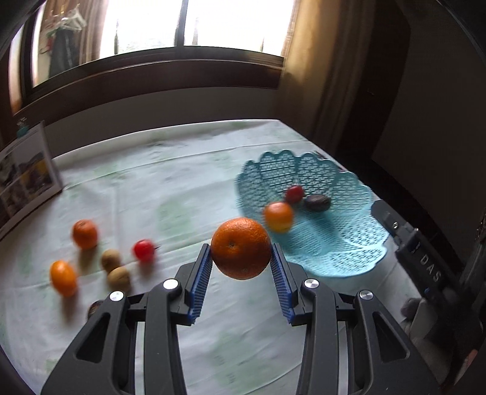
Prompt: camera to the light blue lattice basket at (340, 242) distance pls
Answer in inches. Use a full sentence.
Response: From the lens, the light blue lattice basket at (340, 242) is about 9.1 in away.

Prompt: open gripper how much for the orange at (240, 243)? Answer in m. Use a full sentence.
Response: To fit around the orange at (240, 243), the fingers should spread 0.036 m.

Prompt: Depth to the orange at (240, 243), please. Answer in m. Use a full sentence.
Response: The range from the camera to the orange at (240, 243) is 0.103 m.

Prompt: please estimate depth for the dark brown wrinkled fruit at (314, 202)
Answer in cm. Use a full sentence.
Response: In this image, the depth of the dark brown wrinkled fruit at (314, 202) is roughly 25.3 cm.

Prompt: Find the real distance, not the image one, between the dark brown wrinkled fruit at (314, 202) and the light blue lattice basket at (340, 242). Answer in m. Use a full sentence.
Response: Measured in 3D, the distance from the dark brown wrinkled fruit at (314, 202) to the light blue lattice basket at (340, 242) is 0.068 m.

